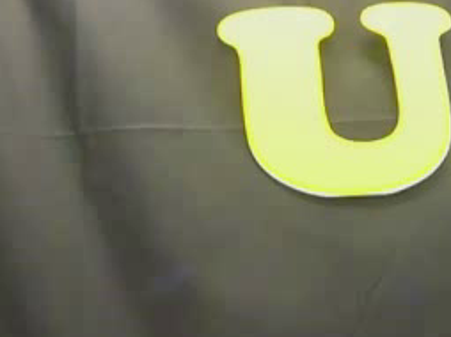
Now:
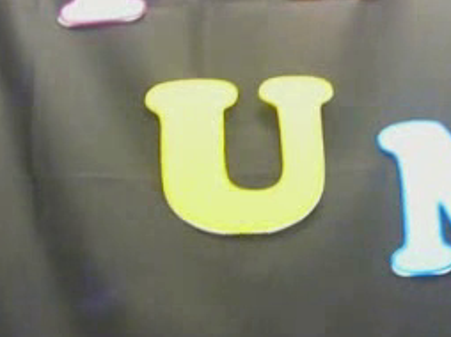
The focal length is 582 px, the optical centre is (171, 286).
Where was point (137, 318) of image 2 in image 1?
[219, 309]
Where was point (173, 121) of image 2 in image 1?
[254, 56]
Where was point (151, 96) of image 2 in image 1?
[225, 27]
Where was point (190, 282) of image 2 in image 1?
[285, 260]
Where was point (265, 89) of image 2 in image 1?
[368, 17]
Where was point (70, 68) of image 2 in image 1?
[119, 0]
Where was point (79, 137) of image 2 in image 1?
[135, 80]
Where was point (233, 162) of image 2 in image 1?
[335, 105]
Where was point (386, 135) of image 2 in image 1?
out of view
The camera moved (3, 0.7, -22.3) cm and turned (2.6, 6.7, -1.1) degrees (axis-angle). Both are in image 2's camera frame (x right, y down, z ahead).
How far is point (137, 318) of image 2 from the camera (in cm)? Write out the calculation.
In image 1: (219, 309)
Lens distortion: too large to triangulate
Depth by eye ≈ 95.8 cm
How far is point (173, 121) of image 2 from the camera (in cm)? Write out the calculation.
In image 1: (254, 56)
Lens distortion: too large to triangulate
Depth by eye ≈ 98.6 cm
